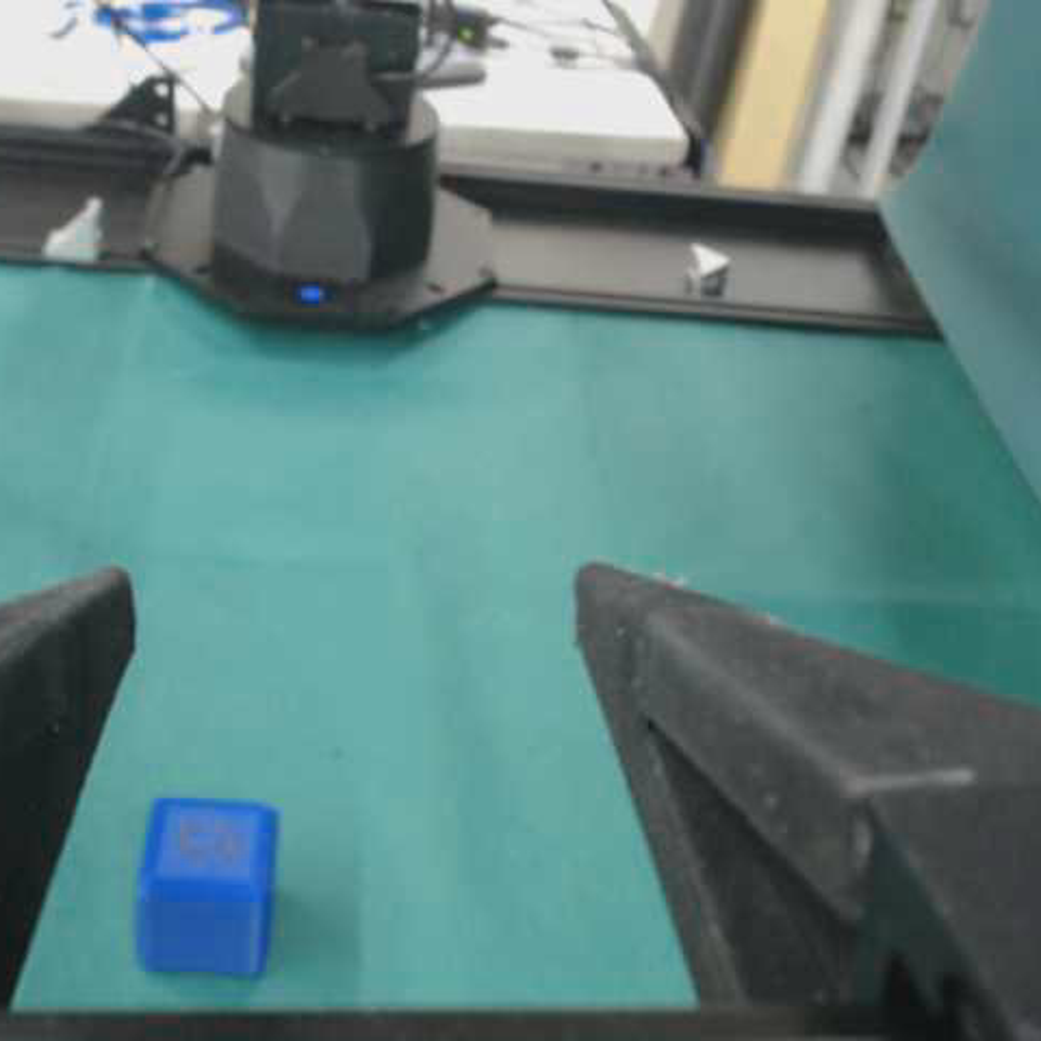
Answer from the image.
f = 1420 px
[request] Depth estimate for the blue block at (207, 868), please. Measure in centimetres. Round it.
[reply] 40 cm
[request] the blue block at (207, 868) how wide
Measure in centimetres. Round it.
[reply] 4 cm
